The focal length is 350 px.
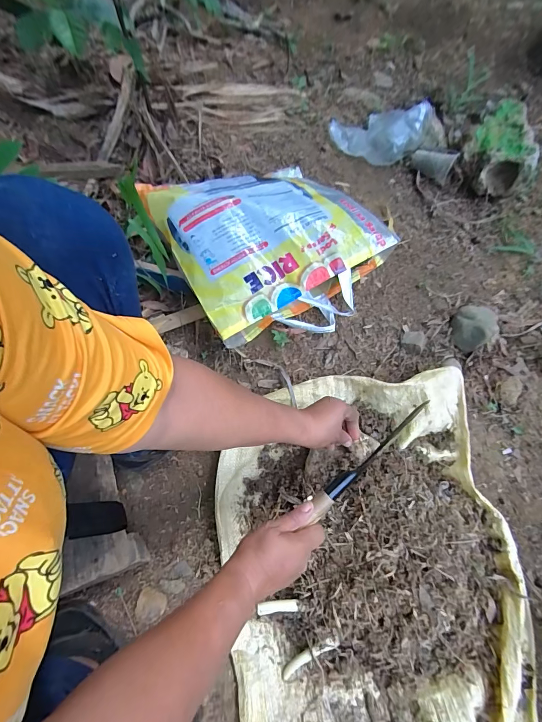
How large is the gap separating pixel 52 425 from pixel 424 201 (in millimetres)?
965

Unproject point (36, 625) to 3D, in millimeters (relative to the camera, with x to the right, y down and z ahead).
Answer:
(-144, 163, 207)

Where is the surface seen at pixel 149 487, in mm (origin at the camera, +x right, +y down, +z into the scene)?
(-207, 215, 582)

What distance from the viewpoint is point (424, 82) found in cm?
117.4

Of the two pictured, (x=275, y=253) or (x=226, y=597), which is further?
(x=275, y=253)

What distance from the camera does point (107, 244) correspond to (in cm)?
27.7

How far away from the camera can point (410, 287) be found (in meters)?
0.778

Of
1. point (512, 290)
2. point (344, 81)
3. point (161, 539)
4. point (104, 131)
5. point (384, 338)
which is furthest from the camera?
point (344, 81)

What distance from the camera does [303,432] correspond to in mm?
441

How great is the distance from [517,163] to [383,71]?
2.057 feet

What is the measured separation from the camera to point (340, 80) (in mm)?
1184

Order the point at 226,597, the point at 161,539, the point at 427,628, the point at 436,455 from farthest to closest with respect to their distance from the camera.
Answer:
the point at 436,455, the point at 161,539, the point at 427,628, the point at 226,597

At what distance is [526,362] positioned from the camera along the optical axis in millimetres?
709

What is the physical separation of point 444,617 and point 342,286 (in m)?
0.532

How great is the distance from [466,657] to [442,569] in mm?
154

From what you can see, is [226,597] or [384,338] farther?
[384,338]

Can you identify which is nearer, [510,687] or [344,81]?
[510,687]

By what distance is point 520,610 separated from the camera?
1.593 ft

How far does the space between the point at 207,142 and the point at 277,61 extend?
506mm

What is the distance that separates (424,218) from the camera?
0.873 m

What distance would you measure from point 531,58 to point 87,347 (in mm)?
1645

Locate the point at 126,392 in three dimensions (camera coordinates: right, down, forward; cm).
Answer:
(-10.7, 2.4, 25.3)

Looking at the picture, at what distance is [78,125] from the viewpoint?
3.034ft
